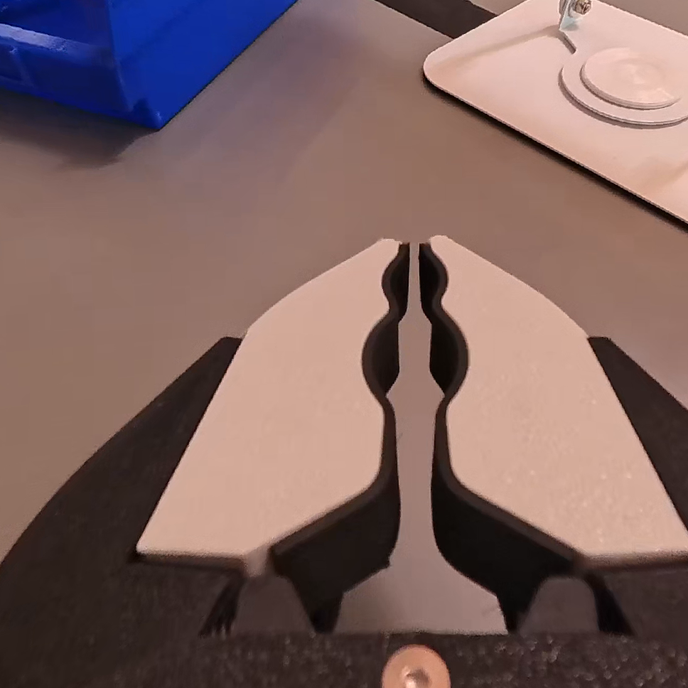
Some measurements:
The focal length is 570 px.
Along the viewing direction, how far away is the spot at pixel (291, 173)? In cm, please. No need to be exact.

30 cm.

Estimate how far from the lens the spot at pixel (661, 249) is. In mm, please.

Depth: 254 mm.

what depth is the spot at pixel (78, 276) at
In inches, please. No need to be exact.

Close to 11 in.

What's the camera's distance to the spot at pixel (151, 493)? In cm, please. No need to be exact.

Roughly 8 cm.

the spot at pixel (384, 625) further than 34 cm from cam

no

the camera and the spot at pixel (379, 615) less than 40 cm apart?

yes

